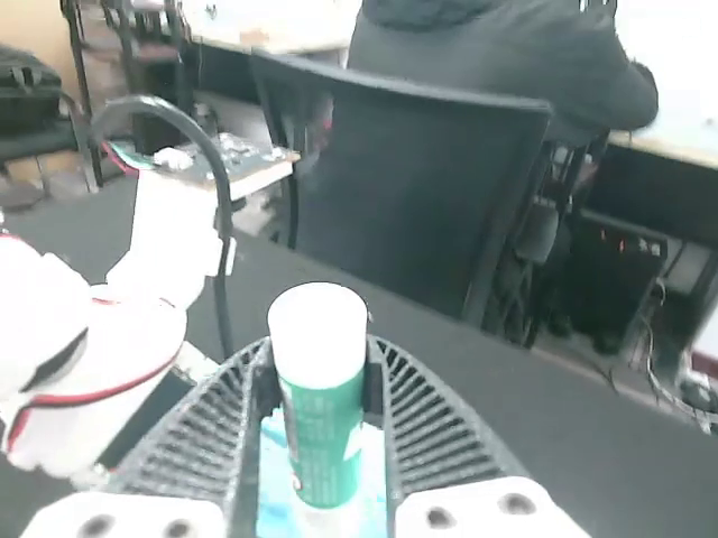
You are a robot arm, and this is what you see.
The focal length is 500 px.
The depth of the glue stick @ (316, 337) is 10.7 cm.
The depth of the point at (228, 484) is 7.9 cm.
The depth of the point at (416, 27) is 77.3 cm.
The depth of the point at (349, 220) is 79.6 cm.
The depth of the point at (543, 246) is 95.1 cm.
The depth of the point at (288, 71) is 72.2 cm.
